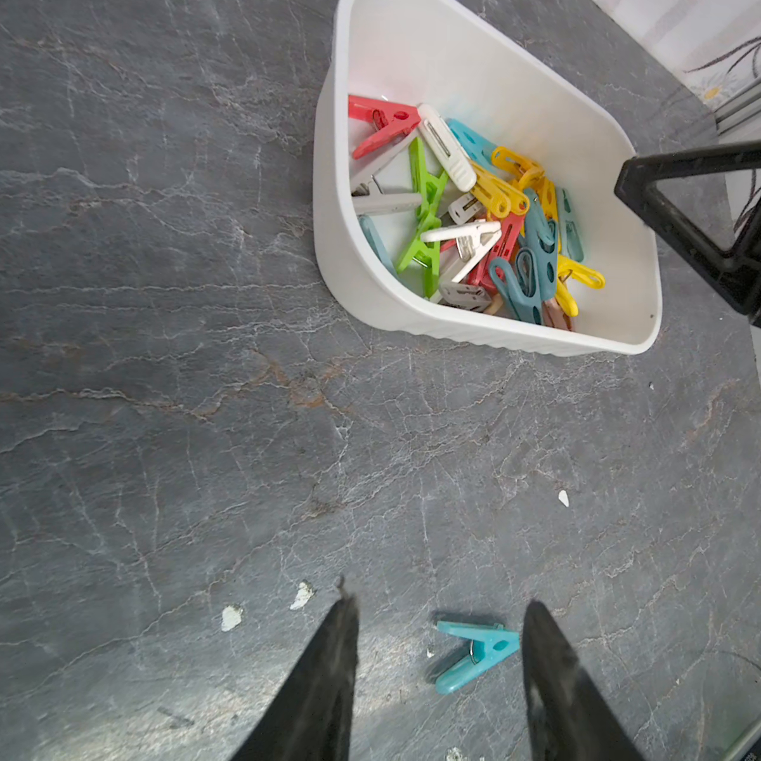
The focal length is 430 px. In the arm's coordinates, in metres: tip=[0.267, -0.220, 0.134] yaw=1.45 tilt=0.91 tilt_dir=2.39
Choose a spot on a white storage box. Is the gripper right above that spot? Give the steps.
White storage box: at (420, 51)
Where the gripper would land: (436, 616)
Gap right in the picture ≈ 0.047 m, ignoring height (the point only appears left of the landing spot because of the viewpoint)
Gap up in the picture ≈ 0.244 m
Picture right, in the arm's axes = (cos(yaw), sin(yaw)) = (cos(1.45), sin(1.45)) = (0.121, 0.993)
Picture up, in the arm's axes = (-sin(yaw), cos(yaw)) = (-0.993, 0.121)
Move = gap right × picture right + gap up × picture up = 0.047 × (0.121, 0.993) + 0.244 × (-0.993, 0.121) = (-0.237, 0.076) m
Target = tip + move = (0.267, -0.220) + (-0.237, 0.076) = (0.030, -0.144) m
Distance to move = √((-0.237)² + 0.076²) = 0.249 m
Lined up (within 0.02 m)? 0.249 ≥ 0.02, so no
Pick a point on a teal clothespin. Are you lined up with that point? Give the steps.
Teal clothespin: at (491, 643)
Where the gripper would land: (436, 616)
Gap right in the picture ≈ 0.120 m
Gap up in the picture ≈ -0.056 m
Picture right, in the arm's axes = (cos(yaw), sin(yaw)) = (cos(1.45), sin(1.45)) = (0.121, 0.993)
Picture up, in the arm's axes = (-sin(yaw), cos(yaw)) = (-0.993, 0.121)
Move = gap right × picture right + gap up × picture up = 0.120 × (0.121, 0.993) + (-0.056) × (-0.993, 0.121) = (0.070, 0.112) m
Target = tip + move = (0.267, -0.220) + (0.070, 0.112) = (0.337, -0.108) m
Distance to move = √(0.070² + 0.112²) = 0.132 m
Lined up (within 0.02 m)? 0.132 ≥ 0.02, so no
